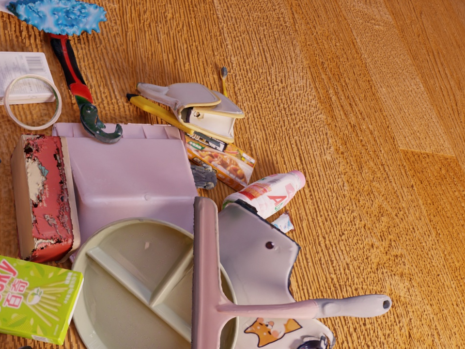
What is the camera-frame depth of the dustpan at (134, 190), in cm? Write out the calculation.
Edge pixels: (53, 126), (192, 230)
Physical span across the view: about 27.1 cm
Apparent span = sqrt((192 - 53)^2 + (230 - 126)^2) = 174 px
Focal length: about 440 px
Distance from the camera = focal length * physical span / apparent span = 440 * 27.1 / 174 = 68.5 cm
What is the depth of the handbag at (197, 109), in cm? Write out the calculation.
Edge pixels: (137, 84), (233, 127)
Physical span across the view: about 18.6 cm
Apparent span = sqrt((233 - 137)^2 + (127 - 84)^2) = 105 px
Distance from the camera = focal length * physical span / apparent span = 440 * 18.6 / 105 = 77.9 cm
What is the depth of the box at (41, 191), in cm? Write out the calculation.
Edge pixels: (38, 135), (51, 261)
Physical span across the view: about 17.2 cm
Apparent span = sqrt((51 - 38)^2 + (261 - 135)^2) = 127 px
Distance from the camera = focal length * physical span / apparent span = 440 * 17.2 / 127 = 59.6 cm
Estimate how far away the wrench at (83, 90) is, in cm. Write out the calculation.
Edge pixels: (49, 33), (114, 142)
Physical span across the view: about 21.2 cm
Apparent span = sqrt((114 - 49)^2 + (142 - 33)^2) = 127 px
Distance from the camera = focal length * physical span / apparent span = 440 * 21.2 / 127 = 73.4 cm
